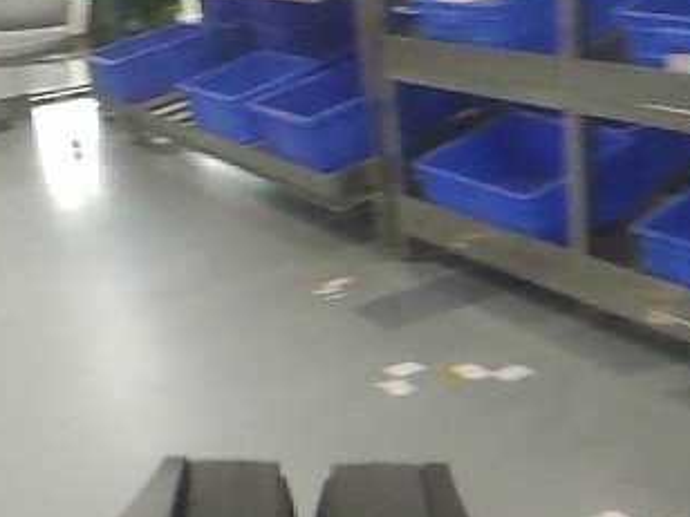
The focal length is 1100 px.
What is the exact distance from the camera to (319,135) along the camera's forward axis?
269.4 cm

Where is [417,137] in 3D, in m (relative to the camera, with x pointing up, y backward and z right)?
(0.295, -2.719, 0.176)

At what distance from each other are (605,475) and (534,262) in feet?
1.816

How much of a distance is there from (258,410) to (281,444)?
147 millimetres

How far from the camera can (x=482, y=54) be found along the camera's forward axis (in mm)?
2254

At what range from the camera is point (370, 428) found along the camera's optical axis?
2.094 metres

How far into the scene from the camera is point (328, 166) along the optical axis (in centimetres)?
273.5

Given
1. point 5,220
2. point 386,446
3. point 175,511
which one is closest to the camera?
point 175,511

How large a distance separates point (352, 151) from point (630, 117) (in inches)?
35.90

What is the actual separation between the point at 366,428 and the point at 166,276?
1034 mm

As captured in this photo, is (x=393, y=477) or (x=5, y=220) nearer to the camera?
(x=393, y=477)

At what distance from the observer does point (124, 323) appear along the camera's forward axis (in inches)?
105.80

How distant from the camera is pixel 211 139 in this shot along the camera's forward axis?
3230 mm

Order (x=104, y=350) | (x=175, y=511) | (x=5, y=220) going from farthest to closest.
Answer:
(x=5, y=220)
(x=104, y=350)
(x=175, y=511)

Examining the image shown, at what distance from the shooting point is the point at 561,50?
6.799 ft

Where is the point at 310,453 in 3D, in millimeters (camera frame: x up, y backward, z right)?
(-360, -2033, -64)

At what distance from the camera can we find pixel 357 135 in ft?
8.962

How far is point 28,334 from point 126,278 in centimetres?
36.0

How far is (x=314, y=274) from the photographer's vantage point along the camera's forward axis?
9.303 feet

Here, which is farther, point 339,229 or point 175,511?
point 339,229

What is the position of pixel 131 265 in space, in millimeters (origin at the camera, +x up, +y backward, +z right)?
(-19, -3054, -598)

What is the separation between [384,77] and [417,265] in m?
0.496

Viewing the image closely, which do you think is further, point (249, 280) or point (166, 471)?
point (249, 280)
